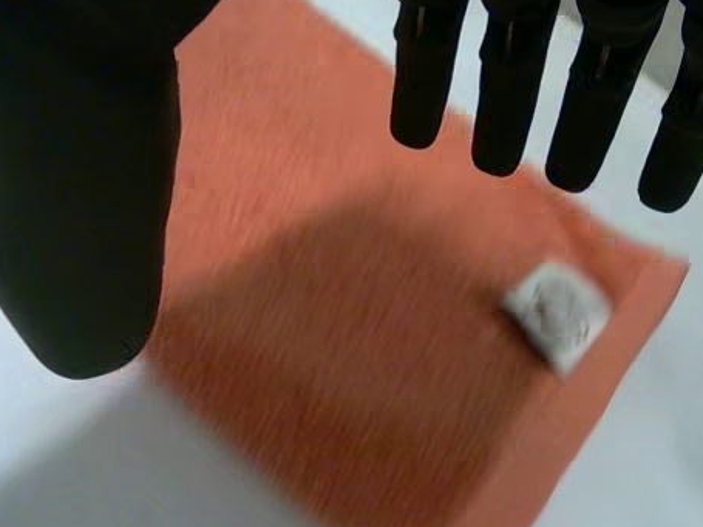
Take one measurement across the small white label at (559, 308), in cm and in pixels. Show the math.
Physical size: about 3.8 cm
Opposite edges: (530, 273), (589, 345)
Apparent size = sqrt((589 - 530)^2 + (345 - 273)^2) = 93 px
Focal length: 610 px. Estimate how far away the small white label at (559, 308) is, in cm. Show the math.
Distance = focal length * physical size / apparent size = 610 * 3.8 / 93 = 24.9 cm
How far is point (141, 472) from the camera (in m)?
0.138
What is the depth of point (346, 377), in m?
0.182
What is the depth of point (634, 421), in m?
0.228
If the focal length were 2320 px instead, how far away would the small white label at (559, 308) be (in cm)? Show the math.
Distance = focal length * physical size / apparent size = 2320 * 3.8 / 93 = 94.8 cm
